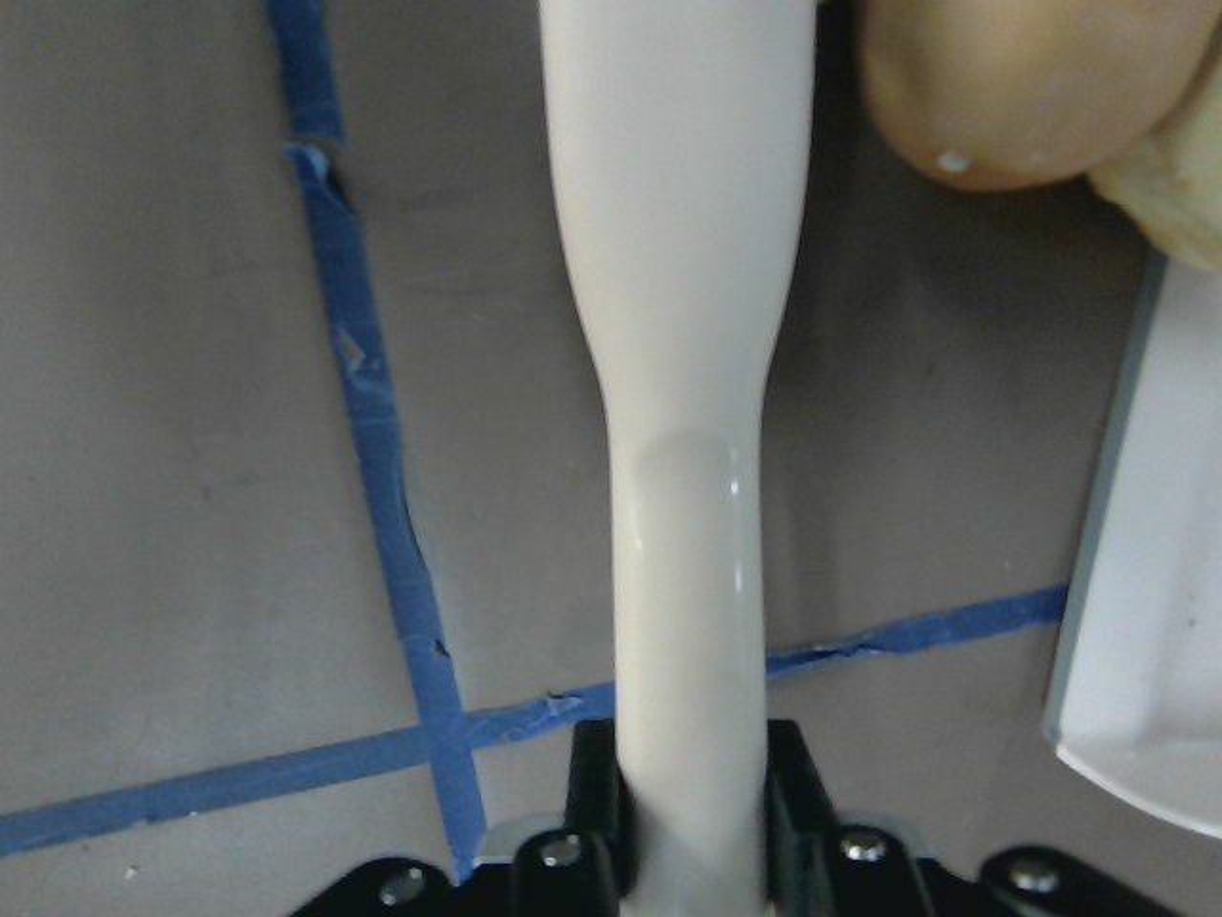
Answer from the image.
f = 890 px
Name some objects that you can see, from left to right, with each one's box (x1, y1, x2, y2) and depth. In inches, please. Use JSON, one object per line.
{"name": "yellow food item", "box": [857, 0, 1222, 191], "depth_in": 5.8}
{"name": "yellow food item", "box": [1088, 40, 1222, 271], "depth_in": 6.7}

